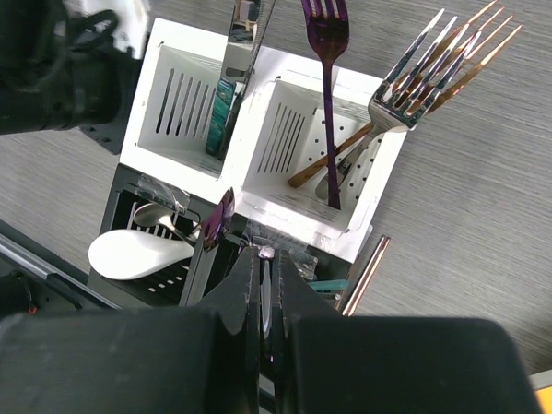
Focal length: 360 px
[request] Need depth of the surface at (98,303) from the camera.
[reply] 457 millimeters.
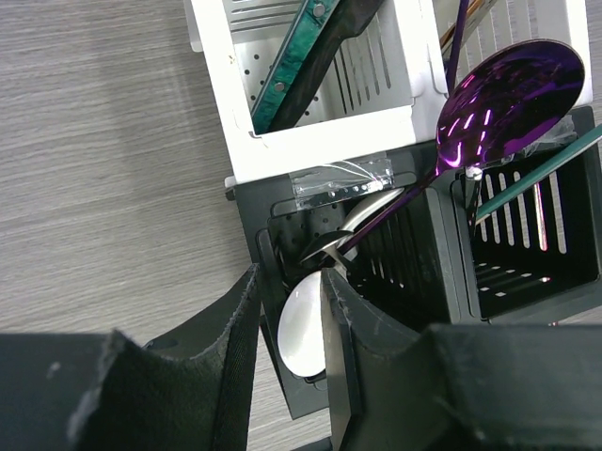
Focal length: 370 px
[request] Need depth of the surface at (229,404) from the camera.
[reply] 70 millimeters.
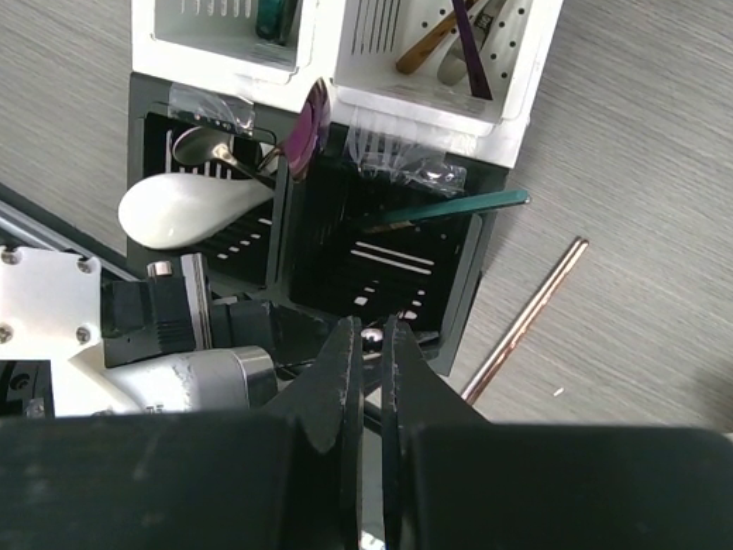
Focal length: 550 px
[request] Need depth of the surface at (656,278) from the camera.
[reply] 351 millimeters.
